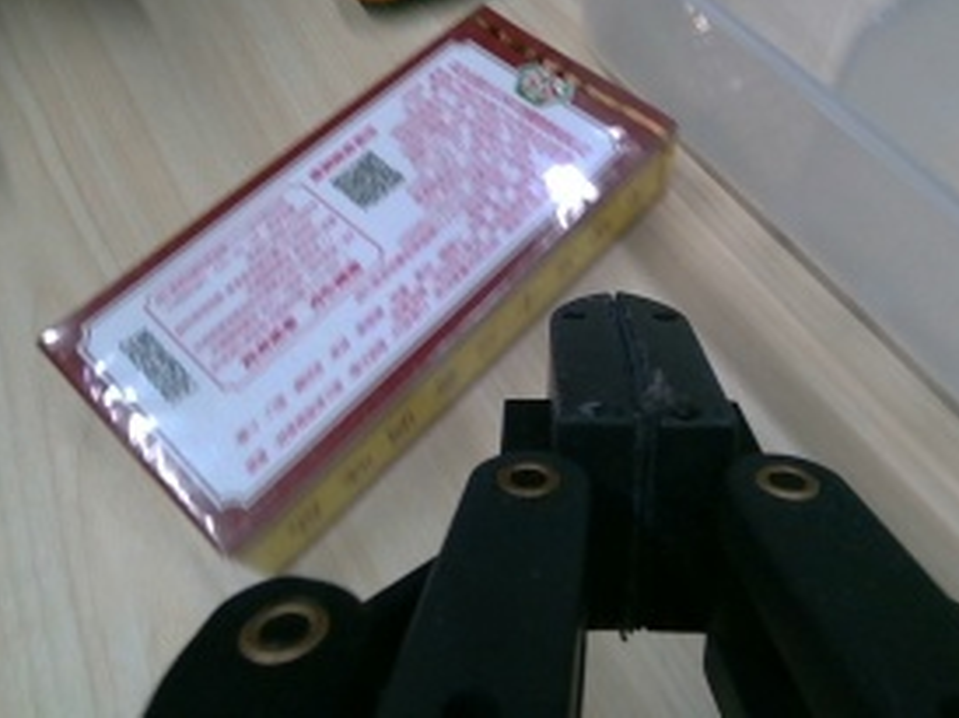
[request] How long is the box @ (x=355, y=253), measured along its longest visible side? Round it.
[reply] 12 centimeters
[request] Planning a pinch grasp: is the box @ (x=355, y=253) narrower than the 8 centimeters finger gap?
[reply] yep
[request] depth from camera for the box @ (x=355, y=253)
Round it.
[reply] 15 centimeters
